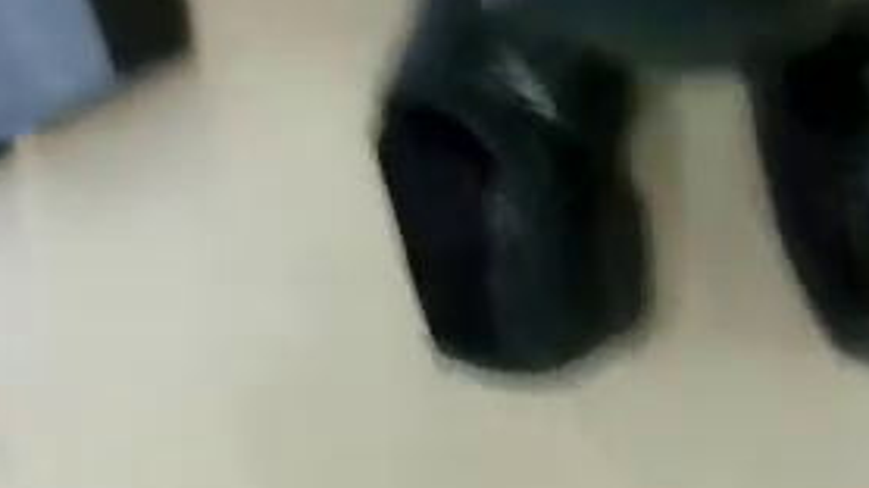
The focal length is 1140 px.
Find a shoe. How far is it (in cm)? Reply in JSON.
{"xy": [498, 142], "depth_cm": 42.4}
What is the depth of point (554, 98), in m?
0.436
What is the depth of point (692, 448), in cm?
48.8
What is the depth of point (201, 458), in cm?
72.5
